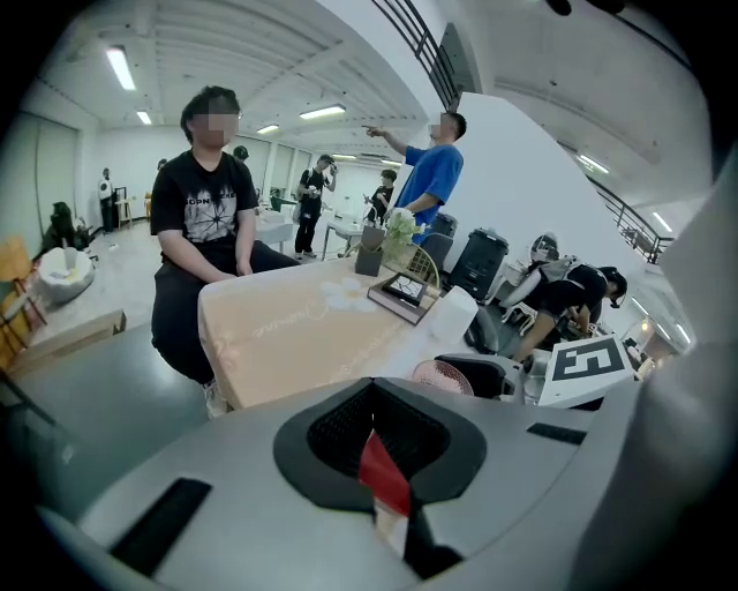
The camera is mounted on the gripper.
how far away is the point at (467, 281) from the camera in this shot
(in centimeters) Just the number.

235.1

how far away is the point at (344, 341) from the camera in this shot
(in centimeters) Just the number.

32.2

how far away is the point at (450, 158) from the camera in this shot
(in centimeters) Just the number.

80.7

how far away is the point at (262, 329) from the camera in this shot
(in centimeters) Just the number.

28.4

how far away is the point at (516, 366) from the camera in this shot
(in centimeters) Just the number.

15.7

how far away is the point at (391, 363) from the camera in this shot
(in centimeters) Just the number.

30.6

